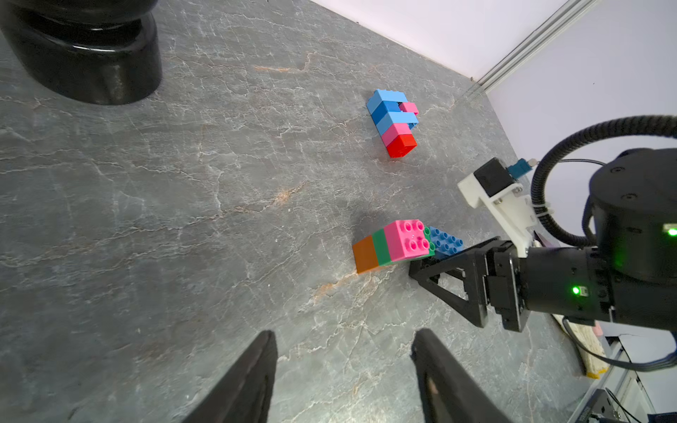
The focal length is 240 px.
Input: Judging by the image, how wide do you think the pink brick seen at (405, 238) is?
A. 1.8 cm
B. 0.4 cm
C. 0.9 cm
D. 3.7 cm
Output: D
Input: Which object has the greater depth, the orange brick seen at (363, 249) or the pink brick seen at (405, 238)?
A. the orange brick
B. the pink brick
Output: A
